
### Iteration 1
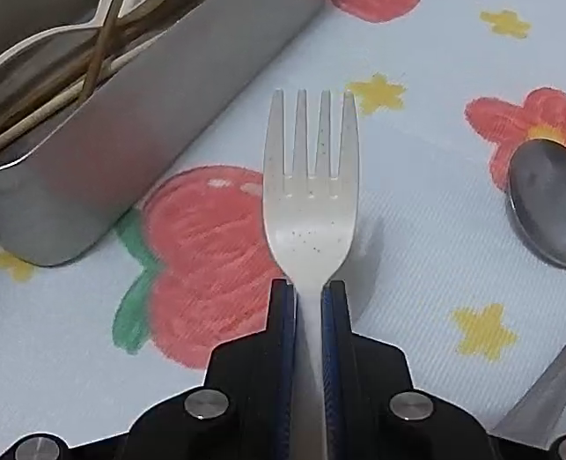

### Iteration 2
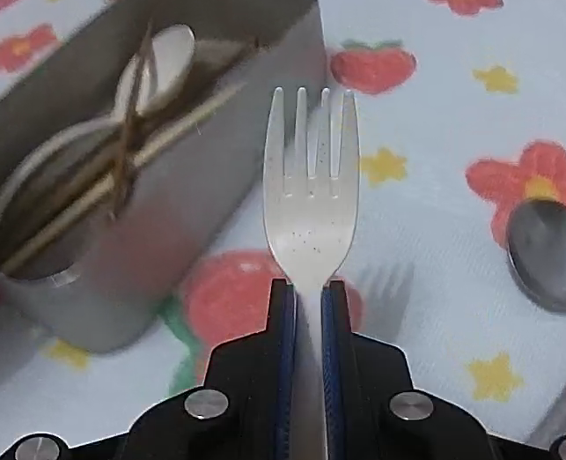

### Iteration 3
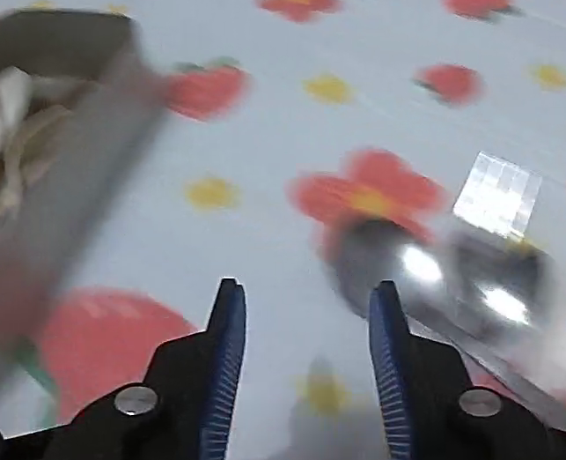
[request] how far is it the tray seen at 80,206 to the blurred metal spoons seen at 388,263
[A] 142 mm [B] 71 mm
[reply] [A]
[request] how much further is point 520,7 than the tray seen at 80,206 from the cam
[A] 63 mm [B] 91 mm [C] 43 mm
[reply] [B]
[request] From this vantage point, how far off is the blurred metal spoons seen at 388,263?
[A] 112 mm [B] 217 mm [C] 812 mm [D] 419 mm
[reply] [B]
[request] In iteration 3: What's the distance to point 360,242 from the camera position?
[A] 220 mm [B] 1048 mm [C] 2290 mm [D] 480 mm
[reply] [A]
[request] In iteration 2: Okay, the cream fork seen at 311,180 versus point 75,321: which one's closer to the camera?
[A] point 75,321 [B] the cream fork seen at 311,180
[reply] [B]
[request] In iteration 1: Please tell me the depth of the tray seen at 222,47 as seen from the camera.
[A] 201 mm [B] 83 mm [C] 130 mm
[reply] [A]
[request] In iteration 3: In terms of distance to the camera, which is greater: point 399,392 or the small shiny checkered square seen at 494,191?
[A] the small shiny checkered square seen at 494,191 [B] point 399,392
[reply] [A]
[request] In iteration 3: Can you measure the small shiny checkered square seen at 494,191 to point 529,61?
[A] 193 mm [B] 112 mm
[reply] [B]
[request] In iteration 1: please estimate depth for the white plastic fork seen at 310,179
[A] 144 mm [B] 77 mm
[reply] [A]
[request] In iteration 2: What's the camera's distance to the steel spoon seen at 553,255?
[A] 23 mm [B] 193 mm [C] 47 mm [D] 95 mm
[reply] [B]
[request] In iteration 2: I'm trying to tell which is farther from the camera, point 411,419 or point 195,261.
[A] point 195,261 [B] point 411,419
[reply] [A]
